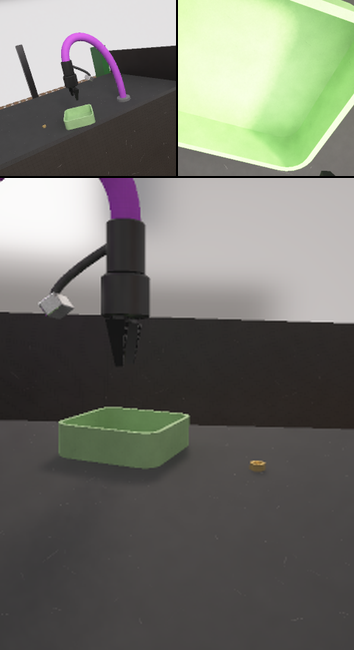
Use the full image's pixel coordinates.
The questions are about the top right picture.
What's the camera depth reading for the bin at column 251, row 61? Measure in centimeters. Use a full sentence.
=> The camera is separated from the bin at column 251, row 61 by 22.8 cm.
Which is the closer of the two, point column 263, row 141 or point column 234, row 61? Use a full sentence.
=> Comparing how far point column 263, row 141 and point column 234, row 61 are from the camera, the nearer is point column 234, row 61.
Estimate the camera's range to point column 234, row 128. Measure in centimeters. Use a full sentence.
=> The distance between the lens and point column 234, row 128 is 26.5 cm.
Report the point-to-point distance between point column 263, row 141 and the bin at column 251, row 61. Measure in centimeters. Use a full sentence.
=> The distance of point column 263, row 141 from the bin at column 251, row 61 is about 9.7 cm.
